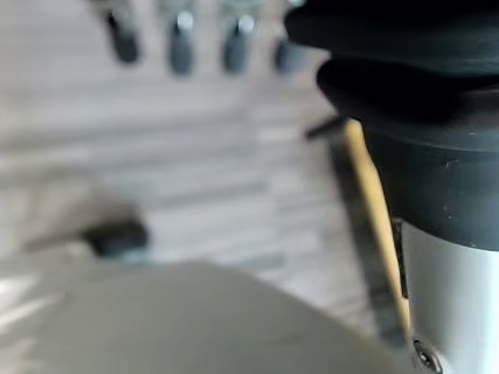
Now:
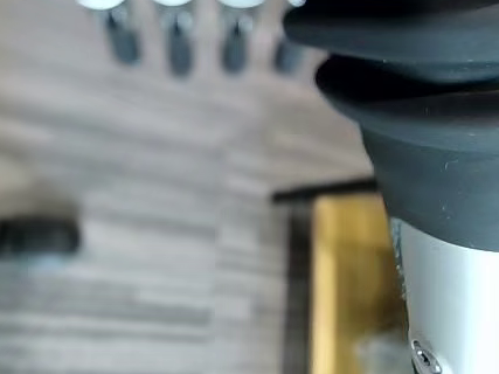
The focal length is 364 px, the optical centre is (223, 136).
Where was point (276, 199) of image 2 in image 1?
[309, 137]
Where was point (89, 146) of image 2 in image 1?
[125, 147]
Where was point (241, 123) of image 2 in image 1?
[251, 79]
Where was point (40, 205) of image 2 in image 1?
[104, 211]
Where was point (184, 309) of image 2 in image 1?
[260, 258]
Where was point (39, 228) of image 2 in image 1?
[112, 231]
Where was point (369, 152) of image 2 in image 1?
on the gripper
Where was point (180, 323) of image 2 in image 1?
[261, 271]
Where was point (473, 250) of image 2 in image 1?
on the gripper
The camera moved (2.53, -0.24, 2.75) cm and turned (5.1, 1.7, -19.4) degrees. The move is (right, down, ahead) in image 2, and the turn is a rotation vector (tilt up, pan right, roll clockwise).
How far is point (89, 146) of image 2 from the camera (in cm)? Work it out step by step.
Match in image 1: (125, 147)
Lens distortion: small
Without the rotation = (125, 147) rotated by (-5.1, -1.7, 19.4) degrees = (110, 144)
Parallax in x = 110 − 89 = 21 px
Pixels from centre = 110 − 223 = -113 px
Depth = (focal length × move right − pixels from centre × move ahead) ÷ parallax = (364 × 2.53 − (-113) × 2.75) ÷ 21 = (920.92 − (-310.75)) ÷ 21 = 1231.67 ÷ 21 = 58.7 cm
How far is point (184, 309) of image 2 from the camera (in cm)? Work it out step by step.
Match in image 1: (260, 258)
Lens distortion: small
Without the rotation = (260, 258) rotated by (-5.1, -1.7, 19.4) degrees = (201, 298)
Parallax in x = 201 − 184 = 17 px
Pixels from centre = 201 − 223 = -22 px
Depth = (focal length × move right − pixels from centre × move ahead) ÷ parallax = (364 × 2.53 − (-22) × 2.75) ÷ 17 = (920.92 − (-60.5)) ÷ 17 = 981.42 ÷ 17 = 57.7 cm
